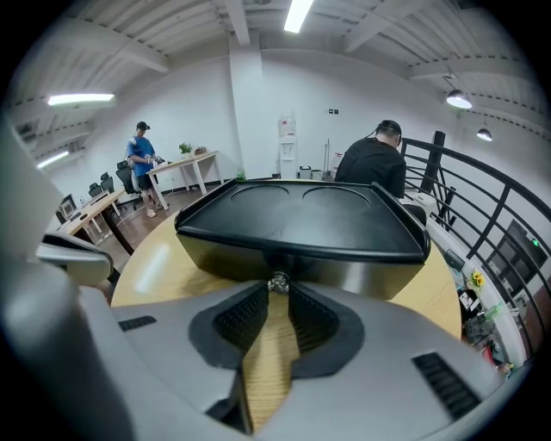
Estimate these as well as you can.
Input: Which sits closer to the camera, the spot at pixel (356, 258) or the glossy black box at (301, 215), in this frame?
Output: spot at pixel (356, 258)
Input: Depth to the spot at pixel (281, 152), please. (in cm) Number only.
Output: 225.0
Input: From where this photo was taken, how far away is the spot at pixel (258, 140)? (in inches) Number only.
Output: 87.6
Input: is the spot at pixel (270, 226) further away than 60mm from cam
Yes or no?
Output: yes
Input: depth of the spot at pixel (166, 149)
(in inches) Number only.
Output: 85.8
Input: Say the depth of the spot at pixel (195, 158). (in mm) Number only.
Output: 1625
